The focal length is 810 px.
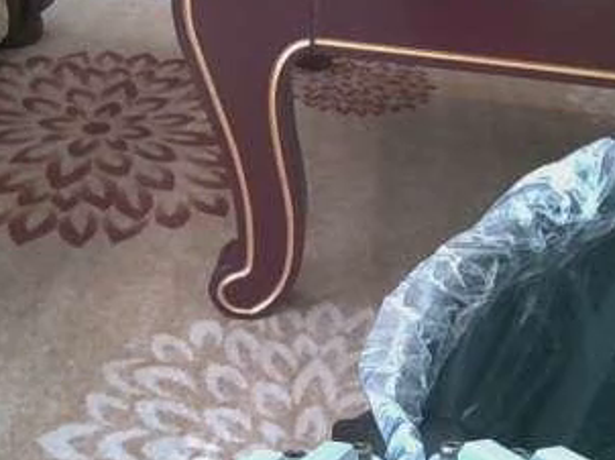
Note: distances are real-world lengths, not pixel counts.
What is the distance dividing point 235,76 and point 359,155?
0.487 m

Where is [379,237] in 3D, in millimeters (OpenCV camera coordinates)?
(92, 9, 1011)

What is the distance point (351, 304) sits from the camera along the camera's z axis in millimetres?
893

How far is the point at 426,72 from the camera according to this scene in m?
1.473

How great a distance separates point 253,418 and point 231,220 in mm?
333

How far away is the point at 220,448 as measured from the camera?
713 mm

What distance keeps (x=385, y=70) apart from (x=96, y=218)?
67.1 centimetres

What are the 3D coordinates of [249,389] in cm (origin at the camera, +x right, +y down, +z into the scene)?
(-5.5, 15.5, 77.6)

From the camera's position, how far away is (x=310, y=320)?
0.869 meters

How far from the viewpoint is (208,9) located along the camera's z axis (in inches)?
27.01

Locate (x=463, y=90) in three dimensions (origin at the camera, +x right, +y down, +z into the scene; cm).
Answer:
(27.7, -24.7, 141.3)

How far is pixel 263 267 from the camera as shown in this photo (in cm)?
83.0

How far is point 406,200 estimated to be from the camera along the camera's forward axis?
3.565 ft

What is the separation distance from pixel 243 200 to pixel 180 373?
0.591ft

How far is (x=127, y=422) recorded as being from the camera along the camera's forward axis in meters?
0.733

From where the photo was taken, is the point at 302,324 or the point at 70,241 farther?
the point at 70,241

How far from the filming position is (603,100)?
56.01 inches

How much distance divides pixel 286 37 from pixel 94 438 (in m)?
0.389

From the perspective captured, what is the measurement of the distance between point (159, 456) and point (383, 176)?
0.570 meters
